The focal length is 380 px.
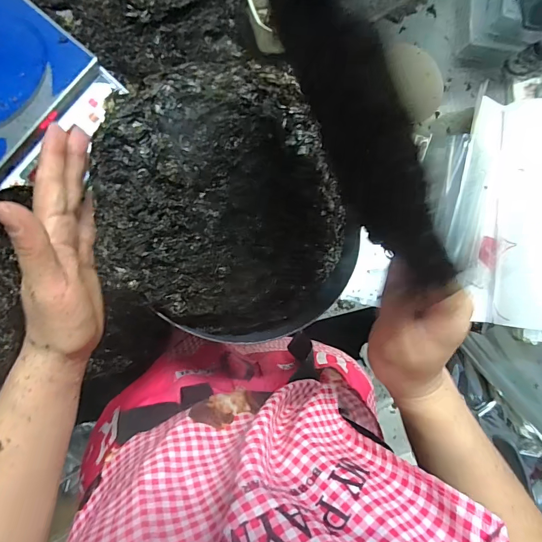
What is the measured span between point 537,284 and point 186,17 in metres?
0.882

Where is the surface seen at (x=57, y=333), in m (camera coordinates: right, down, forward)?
(-0.141, 0.041, 0.250)

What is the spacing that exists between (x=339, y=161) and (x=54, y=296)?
822 millimetres

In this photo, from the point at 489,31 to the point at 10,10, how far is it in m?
0.872

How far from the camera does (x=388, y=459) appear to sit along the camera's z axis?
0.268 m

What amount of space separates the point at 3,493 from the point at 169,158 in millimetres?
268

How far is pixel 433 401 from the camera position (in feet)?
0.933

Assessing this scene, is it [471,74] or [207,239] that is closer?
[207,239]

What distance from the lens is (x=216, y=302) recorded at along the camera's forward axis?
0.331 m

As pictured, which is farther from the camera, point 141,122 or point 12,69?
point 12,69

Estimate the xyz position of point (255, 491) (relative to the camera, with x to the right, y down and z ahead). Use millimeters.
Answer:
(-9, 124, 214)

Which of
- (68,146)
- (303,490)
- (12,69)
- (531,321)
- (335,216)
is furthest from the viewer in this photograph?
(531,321)

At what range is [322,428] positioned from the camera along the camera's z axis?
0.973ft

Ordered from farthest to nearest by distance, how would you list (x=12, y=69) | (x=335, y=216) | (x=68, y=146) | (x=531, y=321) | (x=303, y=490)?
(x=531, y=321)
(x=12, y=69)
(x=335, y=216)
(x=68, y=146)
(x=303, y=490)

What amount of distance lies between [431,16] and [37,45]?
0.768 metres

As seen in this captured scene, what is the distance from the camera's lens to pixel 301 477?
9.85 inches

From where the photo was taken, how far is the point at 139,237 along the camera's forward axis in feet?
1.013

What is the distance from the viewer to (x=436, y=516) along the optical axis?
232mm

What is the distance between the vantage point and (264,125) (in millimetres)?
319

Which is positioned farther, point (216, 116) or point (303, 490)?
point (216, 116)

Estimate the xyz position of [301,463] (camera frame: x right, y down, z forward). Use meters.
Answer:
(0.021, 0.130, 0.257)

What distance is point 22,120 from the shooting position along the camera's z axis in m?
0.617

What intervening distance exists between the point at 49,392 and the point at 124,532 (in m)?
0.109
